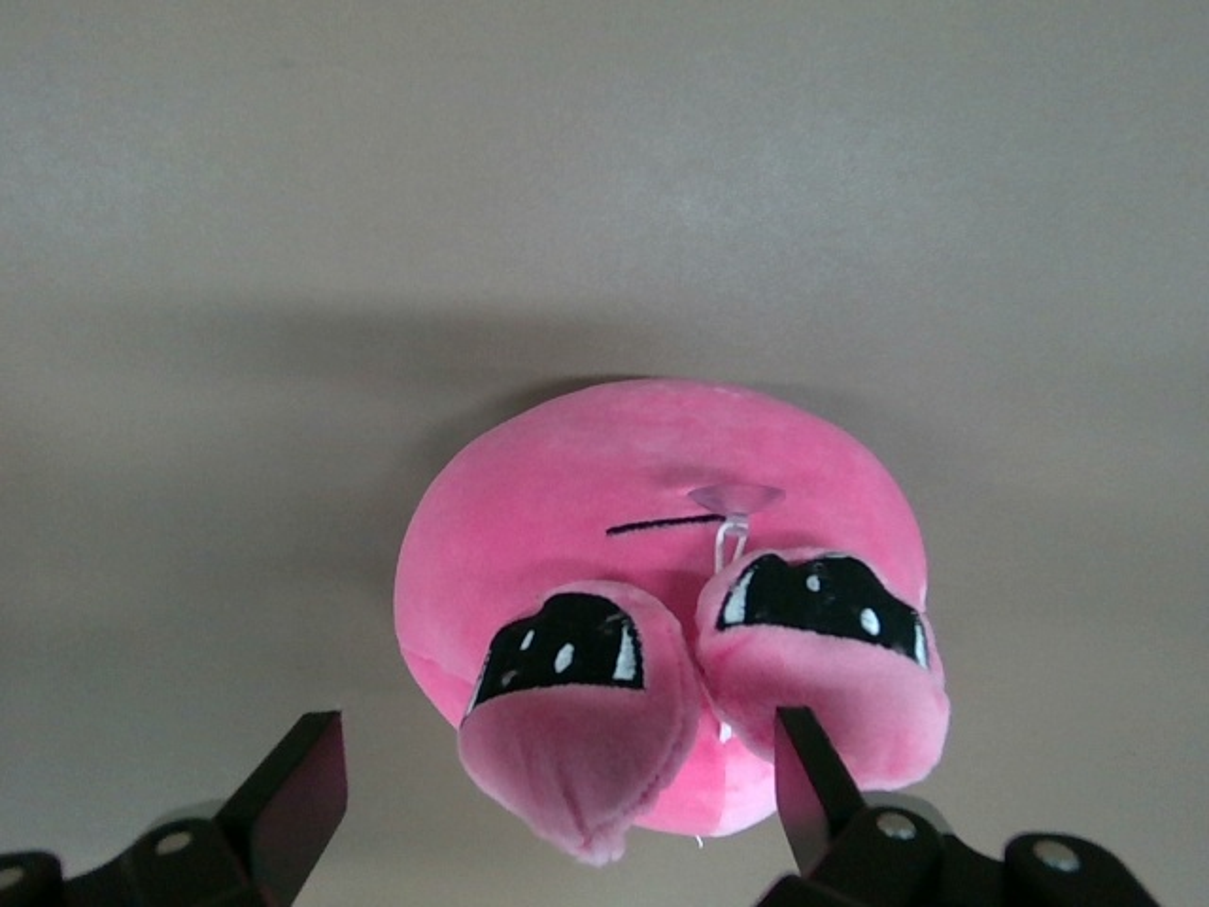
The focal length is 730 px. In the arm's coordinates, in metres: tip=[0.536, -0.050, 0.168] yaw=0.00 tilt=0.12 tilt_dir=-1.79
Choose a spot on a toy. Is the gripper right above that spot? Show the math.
Toy: at (656, 562)
Going straight down, the gripper lands at: (560, 722)
Gap right in the picture ≈ 0.023 m
Gap up in the picture ≈ 0.020 m
Picture right, in the arm's axes = (cos(yaw), sin(yaw)) = (cos(0.00), sin(0.00)) = (1.000, 0.000)
Picture up, in the arm's axes = (-sin(yaw), cos(yaw)) = (0.000, 1.000)
Move = gap right × picture right + gap up × picture up = 0.023 × (1.000, 0.000) + 0.020 × (0.000, 1.000) = (0.023, 0.020) m
New position = tip + move = (0.536, -0.050) + (0.023, 0.020) = (0.559, -0.030) m
Length of the move = √(0.023² + 0.020²) = 0.030 m
Lined up (within 0.02 m)? 0.030 ≥ 0.02, so no
